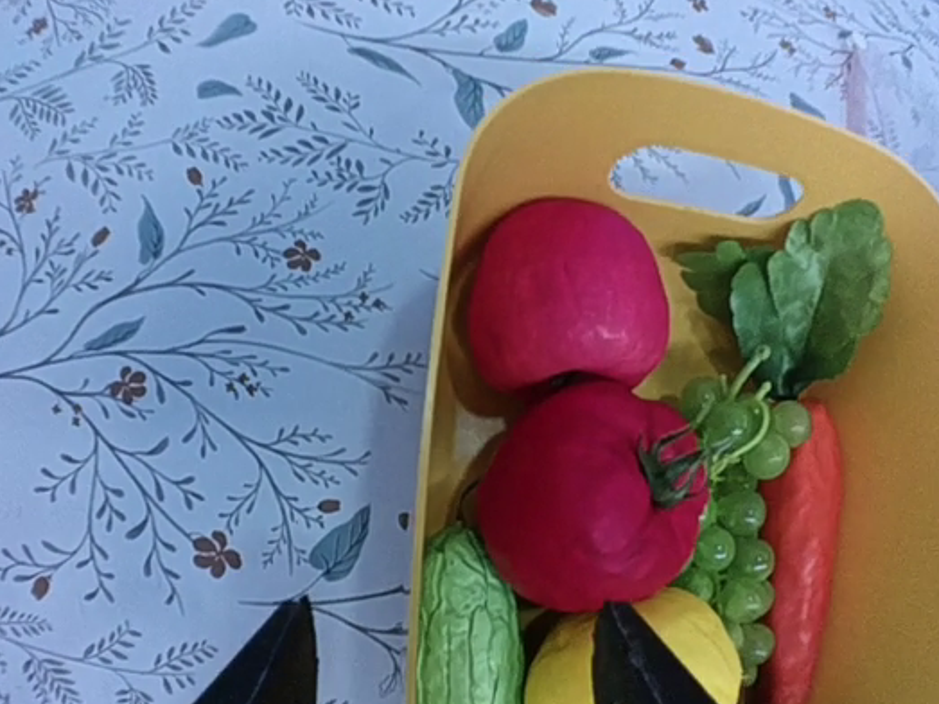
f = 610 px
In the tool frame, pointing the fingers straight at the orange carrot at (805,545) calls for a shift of 14.6 centimetres right and 9.0 centimetres down.
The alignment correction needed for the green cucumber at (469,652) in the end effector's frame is 0.5 centimetres right and 8.9 centimetres down.
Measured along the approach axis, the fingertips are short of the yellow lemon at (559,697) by 3.9 centimetres.
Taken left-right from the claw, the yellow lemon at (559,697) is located 3.3 centimetres right.
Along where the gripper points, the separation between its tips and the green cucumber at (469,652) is 5.4 centimetres.
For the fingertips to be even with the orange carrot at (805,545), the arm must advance 9.2 centimetres.
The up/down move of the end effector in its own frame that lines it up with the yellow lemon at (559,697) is 9.5 centimetres down.
